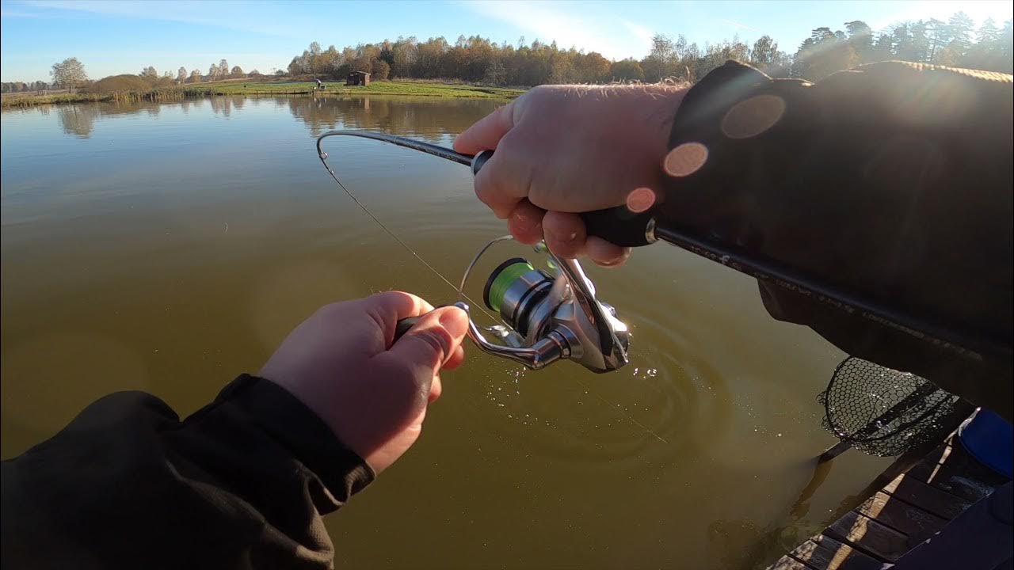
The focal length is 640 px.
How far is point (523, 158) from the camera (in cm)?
57.7
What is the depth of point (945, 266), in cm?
39.7
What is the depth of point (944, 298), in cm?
40.0
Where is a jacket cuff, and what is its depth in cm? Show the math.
Location: (300, 433)
Endpoints: (234, 381), (363, 488)
Span in pixels = √((363 − 234)² + (488 − 381)²) = 168 px
Actual span ≈ 11.0 cm
Distance from the camera = focal length × actual span / span in pixels = 640 × 11.0 / 168 = 41.9 cm
